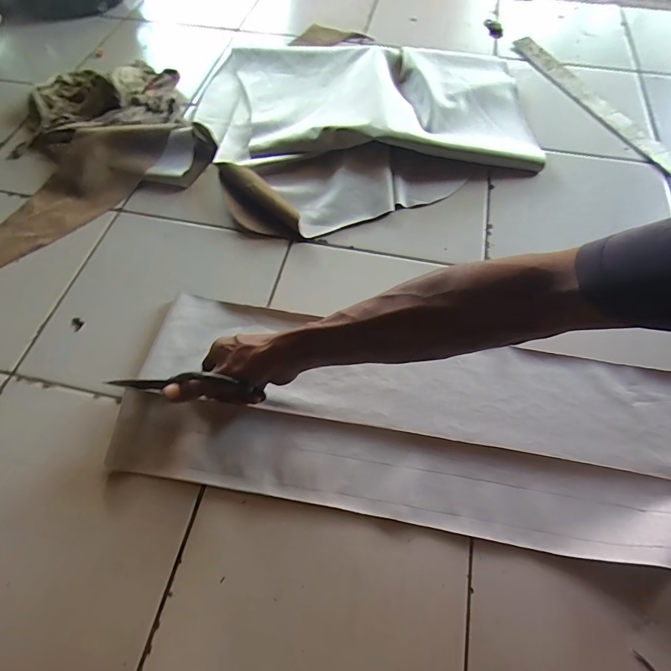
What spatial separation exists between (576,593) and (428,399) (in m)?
0.237

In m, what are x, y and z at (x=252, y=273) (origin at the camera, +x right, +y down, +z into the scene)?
(-0.127, -0.095, 0.568)

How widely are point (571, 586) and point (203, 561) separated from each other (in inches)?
14.89

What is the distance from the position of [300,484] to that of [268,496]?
38mm

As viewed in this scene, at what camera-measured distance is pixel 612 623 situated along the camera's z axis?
360 millimetres

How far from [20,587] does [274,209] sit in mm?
559

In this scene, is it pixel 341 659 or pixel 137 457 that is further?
pixel 137 457

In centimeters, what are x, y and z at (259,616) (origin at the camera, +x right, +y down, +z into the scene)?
(-7.6, 28.0, 37.0)

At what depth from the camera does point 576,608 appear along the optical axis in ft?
1.204

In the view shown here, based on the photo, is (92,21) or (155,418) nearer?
(155,418)

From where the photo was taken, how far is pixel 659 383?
46.5 centimetres

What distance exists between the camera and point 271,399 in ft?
1.535

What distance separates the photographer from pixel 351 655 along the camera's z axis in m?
0.358

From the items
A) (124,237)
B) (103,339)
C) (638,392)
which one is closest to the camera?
(638,392)

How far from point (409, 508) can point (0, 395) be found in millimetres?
519

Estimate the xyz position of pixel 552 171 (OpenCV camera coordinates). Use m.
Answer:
(0.366, -0.276, 0.624)

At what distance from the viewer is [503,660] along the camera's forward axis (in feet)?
1.164

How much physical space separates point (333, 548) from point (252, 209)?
0.495 meters

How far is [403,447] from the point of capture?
433mm

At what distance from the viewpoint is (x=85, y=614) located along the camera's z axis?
1.225 feet

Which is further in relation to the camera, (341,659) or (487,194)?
(487,194)

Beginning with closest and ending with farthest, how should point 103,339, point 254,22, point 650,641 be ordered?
point 650,641 < point 103,339 < point 254,22

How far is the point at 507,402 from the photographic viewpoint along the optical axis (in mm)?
461
